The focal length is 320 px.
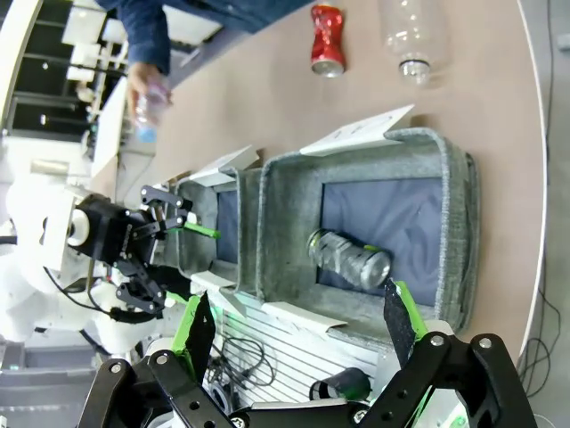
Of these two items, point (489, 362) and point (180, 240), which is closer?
point (489, 362)

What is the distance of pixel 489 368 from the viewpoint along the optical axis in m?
0.08

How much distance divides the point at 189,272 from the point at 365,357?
43.9 cm

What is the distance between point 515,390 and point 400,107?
400mm

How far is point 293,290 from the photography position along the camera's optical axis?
0.50 meters

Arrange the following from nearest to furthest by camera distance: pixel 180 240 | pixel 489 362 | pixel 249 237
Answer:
pixel 489 362 < pixel 249 237 < pixel 180 240

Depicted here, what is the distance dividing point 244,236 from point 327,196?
145 mm

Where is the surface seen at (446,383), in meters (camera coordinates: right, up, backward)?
(0.058, -0.055, -0.092)

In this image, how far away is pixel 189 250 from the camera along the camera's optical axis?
2.420 ft

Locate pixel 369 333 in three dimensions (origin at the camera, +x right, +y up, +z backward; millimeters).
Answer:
(102, -125, -344)

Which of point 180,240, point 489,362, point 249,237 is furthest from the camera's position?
point 180,240

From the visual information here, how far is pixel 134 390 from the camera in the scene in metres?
0.09

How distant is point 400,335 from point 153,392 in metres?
0.10

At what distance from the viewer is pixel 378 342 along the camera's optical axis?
1.066 ft

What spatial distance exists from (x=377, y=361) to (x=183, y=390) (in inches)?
16.36

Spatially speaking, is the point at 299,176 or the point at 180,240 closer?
the point at 299,176

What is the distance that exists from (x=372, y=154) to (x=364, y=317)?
0.697ft

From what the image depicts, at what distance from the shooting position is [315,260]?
18.84 inches

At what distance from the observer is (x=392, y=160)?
38.7 cm

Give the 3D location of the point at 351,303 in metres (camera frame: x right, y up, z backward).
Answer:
(0.100, -0.110, -0.430)

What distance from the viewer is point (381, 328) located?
360mm

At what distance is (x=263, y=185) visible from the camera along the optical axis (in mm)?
462

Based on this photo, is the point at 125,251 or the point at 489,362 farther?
the point at 125,251
